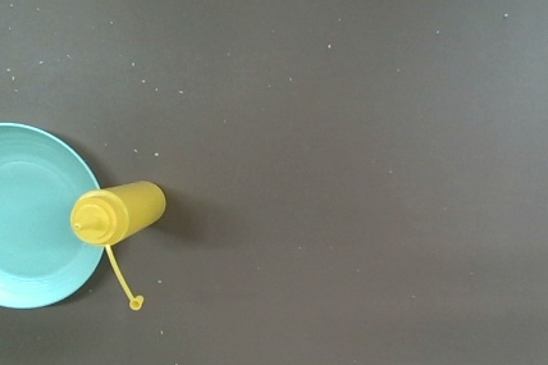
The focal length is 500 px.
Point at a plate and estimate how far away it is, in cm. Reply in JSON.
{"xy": [4, 185], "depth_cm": 53.5}
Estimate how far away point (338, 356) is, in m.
0.576
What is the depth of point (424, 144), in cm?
53.4
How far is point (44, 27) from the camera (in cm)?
51.1
